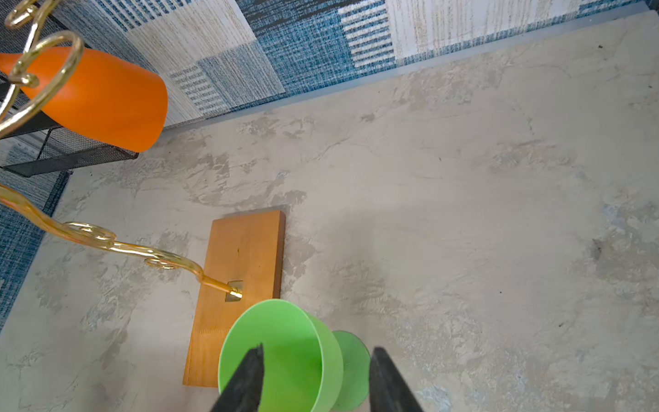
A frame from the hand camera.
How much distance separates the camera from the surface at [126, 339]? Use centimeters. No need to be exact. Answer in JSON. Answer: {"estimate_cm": 47}
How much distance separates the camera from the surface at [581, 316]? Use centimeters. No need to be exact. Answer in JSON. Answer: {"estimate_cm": 31}
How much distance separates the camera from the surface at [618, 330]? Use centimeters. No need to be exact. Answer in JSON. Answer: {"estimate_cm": 30}
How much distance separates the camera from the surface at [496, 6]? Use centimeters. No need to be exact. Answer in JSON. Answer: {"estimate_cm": 45}
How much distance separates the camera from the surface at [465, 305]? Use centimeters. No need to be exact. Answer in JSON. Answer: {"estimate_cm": 34}
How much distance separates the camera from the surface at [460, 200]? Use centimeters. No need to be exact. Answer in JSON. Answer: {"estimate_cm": 39}
